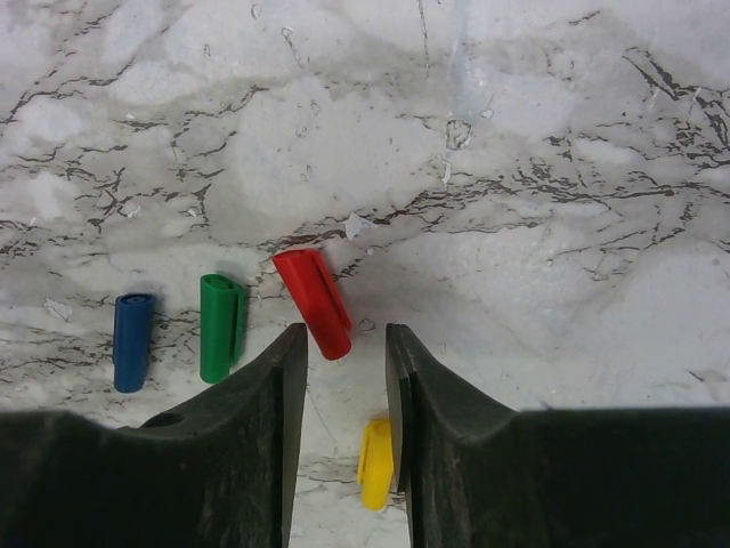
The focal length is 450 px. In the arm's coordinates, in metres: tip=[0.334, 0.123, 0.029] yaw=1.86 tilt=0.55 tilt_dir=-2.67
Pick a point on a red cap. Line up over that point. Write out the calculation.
Red cap: at (308, 280)
Spot straight below the gripper: (350, 320)
Offset right in the image: about -0.013 m
Offset up in the image: about 0.016 m
Image right, in the arm's axes = (cos(yaw), sin(yaw)) = (cos(1.86), sin(1.86)) = (-0.285, 0.958)
Image up, in the arm's axes = (-sin(yaw), cos(yaw)) = (-0.958, -0.285)
Move = offset right * image right + offset up * image up = -0.013 * (-0.285, 0.958) + 0.016 * (-0.958, -0.285) = (-0.012, -0.017) m
Goal = tip + move = (0.334, 0.123) + (-0.012, -0.017) = (0.322, 0.106) m
Distance to move = sqrt((-0.012)^2 + (-0.017)^2) = 0.021 m
Lined up before moving (within 0.02 m)? 0.021 >= 0.02, so no
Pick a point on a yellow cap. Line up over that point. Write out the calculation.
Yellow cap: at (376, 451)
Spot straight below the gripper: (350, 320)
Offset right in the image: about 0.010 m
Offset up in the image: about -0.054 m
Image right, in the arm's axes = (cos(yaw), sin(yaw)) = (cos(1.86), sin(1.86)) = (-0.285, 0.958)
Image up, in the arm's axes = (-sin(yaw), cos(yaw)) = (-0.958, -0.285)
Move = offset right * image right + offset up * image up = 0.010 * (-0.285, 0.958) + (-0.054) * (-0.958, -0.285) = (0.049, 0.025) m
Goal = tip + move = (0.334, 0.123) + (0.049, 0.025) = (0.383, 0.148) m
Distance to move = sqrt(0.049^2 + 0.025^2) = 0.055 m
Lined up before moving (within 0.02 m)? 0.055 >= 0.02, so no
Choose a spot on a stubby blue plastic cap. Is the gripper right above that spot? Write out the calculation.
Stubby blue plastic cap: at (135, 307)
Spot straight below the gripper: (350, 320)
Offset right in the image: about -0.076 m
Offset up in the image: about 0.004 m
Image right, in the arm's axes = (cos(yaw), sin(yaw)) = (cos(1.86), sin(1.86)) = (-0.285, 0.958)
Image up, in the arm's axes = (-sin(yaw), cos(yaw)) = (-0.958, -0.285)
Move = offset right * image right + offset up * image up = -0.076 * (-0.285, 0.958) + 0.004 * (-0.958, -0.285) = (0.018, -0.074) m
Goal = tip + move = (0.334, 0.123) + (0.018, -0.074) = (0.352, 0.049) m
Distance to move = sqrt(0.018^2 + (-0.074)^2) = 0.076 m
Lined up (within 0.02 m)? 0.076 >= 0.02, so no
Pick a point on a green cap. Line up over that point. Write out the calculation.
Green cap: at (221, 296)
Spot straight below the gripper: (350, 320)
Offset right in the image: about -0.043 m
Offset up in the image: about 0.010 m
Image right, in the arm's axes = (cos(yaw), sin(yaw)) = (cos(1.86), sin(1.86)) = (-0.285, 0.958)
Image up, in the arm's axes = (-sin(yaw), cos(yaw)) = (-0.958, -0.285)
Move = offset right * image right + offset up * image up = -0.043 * (-0.285, 0.958) + 0.010 * (-0.958, -0.285) = (0.003, -0.044) m
Goal = tip + move = (0.334, 0.123) + (0.003, -0.044) = (0.337, 0.079) m
Distance to move = sqrt(0.003^2 + (-0.044)^2) = 0.044 m
Lined up before moving (within 0.02 m)? 0.044 >= 0.02, so no
